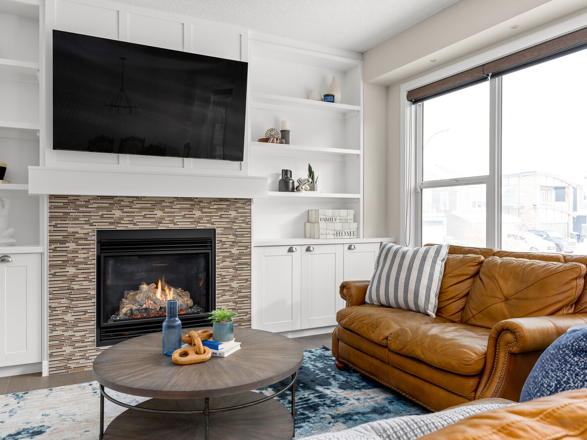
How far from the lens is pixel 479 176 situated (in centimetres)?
339

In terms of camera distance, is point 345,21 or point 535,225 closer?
point 535,225

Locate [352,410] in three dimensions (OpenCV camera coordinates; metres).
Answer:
(0.33, 1.06, 2.23)

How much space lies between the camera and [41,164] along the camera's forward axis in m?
2.90

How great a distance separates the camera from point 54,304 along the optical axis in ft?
9.43

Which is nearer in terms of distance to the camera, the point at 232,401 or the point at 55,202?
the point at 232,401

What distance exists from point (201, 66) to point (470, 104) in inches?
91.3

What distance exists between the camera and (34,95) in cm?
314

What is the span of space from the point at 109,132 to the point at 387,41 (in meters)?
2.69

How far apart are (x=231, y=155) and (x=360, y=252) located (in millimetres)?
1598

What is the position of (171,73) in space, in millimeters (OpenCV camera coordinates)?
(-968, -1169, 3179)

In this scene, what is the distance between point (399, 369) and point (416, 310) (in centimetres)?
52

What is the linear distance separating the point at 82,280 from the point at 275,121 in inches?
90.5

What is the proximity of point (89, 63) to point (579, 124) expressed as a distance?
136 inches

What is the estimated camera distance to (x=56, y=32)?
9.26 ft

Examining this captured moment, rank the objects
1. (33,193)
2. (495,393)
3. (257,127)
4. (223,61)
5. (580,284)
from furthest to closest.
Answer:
(257,127)
(223,61)
(33,193)
(580,284)
(495,393)

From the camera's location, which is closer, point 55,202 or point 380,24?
point 55,202

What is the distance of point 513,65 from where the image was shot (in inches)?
119

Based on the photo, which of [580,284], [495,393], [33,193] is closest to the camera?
[495,393]

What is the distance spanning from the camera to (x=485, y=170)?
3362 mm

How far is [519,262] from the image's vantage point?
94.5 inches

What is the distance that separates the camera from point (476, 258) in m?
2.67

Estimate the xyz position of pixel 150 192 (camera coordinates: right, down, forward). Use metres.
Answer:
(-1.11, -0.21, 3.09)
